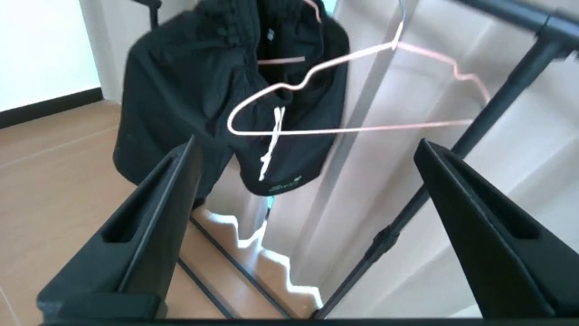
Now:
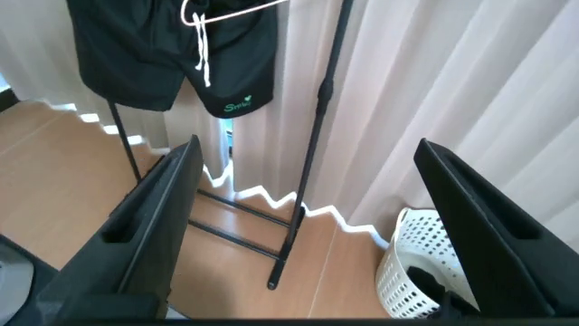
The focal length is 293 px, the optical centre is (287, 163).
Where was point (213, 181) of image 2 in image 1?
[240, 241]
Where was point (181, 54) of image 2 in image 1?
[233, 139]
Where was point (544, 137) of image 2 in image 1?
out of view
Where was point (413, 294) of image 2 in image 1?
out of view
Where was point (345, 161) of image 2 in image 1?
[385, 288]
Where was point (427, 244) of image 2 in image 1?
out of view
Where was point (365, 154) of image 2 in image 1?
[413, 294]
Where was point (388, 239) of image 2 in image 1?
out of view
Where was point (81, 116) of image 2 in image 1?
hidden
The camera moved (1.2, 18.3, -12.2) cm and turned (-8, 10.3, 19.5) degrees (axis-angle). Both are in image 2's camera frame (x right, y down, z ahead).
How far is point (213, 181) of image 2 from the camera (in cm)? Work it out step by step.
In image 1: (240, 241)
Lens distortion: small
With the camera's turn undone = (240, 241) rotated by (8, -10.3, -19.5) degrees = (210, 221)
Parallax in y = 221 − 181 = 40 px
Pixels from centre = 221 − 163 = 58 px
Depth = (focal length × move down − pixels from centre × move ahead) ÷ parallax = (293 × 18.3 − 58 × (-12.2)) ÷ 40 = (5361.9 − (-707.6)) ÷ 40 = 6069.5 ÷ 40 = 151.7 cm
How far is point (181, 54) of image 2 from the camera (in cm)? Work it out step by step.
In image 1: (233, 139)
Lens distortion: small
With the camera's turn undone = (233, 139) rotated by (8, -10.3, -19.5) degrees = (163, 126)
Parallax in y = 126 − 54 = 72 px
Pixels from centre = 126 − 163 = -37 px
Depth = (focal length × move down − pixels from centre × move ahead) ÷ parallax = (293 × 18.3 − (-37) × (-12.2)) ÷ 72 = (5361.9 − 451.4) ÷ 72 = 4910.5 ÷ 72 = 68.2 cm
